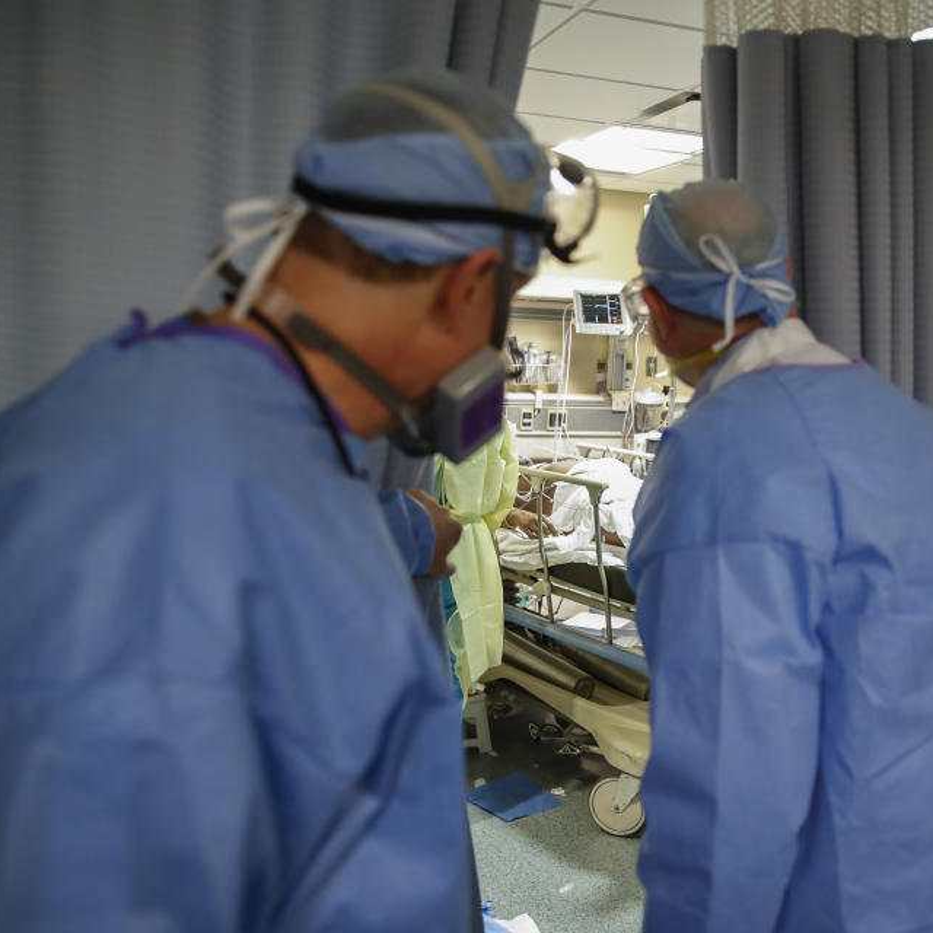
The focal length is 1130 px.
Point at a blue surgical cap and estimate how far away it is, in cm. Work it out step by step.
Pixel: (424, 168)
Edges: (311, 136), (541, 200)
Span in pixels = √((541 − 311)² + (200 − 136)²) = 239 px
Actual span ≈ 18.0 cm
Distance = focal length × actual span / span in pixels = 1130 × 18.0 / 239 = 85.1 cm
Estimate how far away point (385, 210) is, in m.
0.838
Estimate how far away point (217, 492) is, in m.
0.762
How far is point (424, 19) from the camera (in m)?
1.227
